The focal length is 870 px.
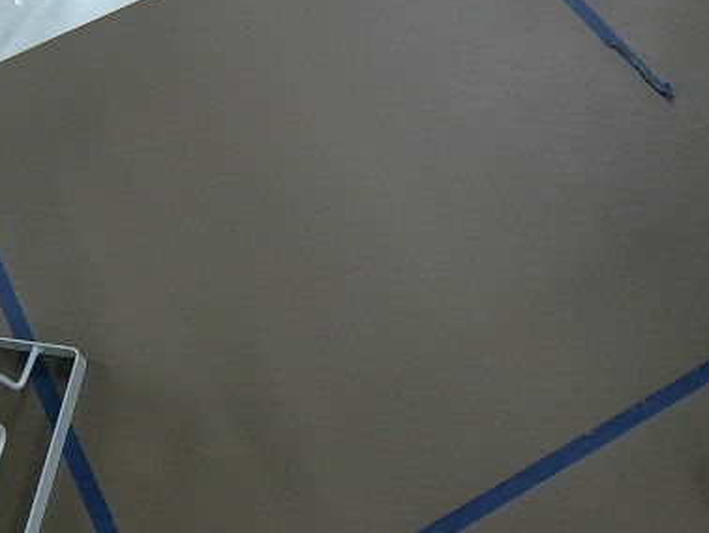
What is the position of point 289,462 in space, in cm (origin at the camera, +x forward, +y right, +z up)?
(44.3, -3.3, -10.0)

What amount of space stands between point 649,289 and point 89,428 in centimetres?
31.1

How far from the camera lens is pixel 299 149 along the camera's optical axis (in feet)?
1.744

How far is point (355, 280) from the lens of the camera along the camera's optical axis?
0.490 m

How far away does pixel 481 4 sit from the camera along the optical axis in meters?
0.581

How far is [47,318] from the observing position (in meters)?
0.482

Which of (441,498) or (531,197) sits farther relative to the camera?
(531,197)

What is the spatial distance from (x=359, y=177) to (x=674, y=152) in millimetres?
186

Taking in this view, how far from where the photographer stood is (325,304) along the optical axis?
0.483 metres

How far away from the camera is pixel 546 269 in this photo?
49.1cm

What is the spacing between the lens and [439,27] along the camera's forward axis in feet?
1.878

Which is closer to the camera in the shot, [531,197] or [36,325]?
[36,325]

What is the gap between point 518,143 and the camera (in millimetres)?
529

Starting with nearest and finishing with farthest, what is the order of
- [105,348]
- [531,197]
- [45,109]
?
[105,348]
[531,197]
[45,109]

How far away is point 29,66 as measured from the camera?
0.567 meters

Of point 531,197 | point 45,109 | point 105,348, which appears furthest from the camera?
point 45,109

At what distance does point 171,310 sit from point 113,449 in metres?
0.083

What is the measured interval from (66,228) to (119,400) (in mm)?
116

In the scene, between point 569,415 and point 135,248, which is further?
point 135,248

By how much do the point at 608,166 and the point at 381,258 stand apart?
146 mm

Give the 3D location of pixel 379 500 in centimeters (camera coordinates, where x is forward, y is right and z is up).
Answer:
(43.3, 1.3, -11.6)

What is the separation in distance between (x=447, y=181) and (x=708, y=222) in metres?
0.148

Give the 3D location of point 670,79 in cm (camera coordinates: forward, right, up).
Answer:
(54.8, 19.4, 11.5)
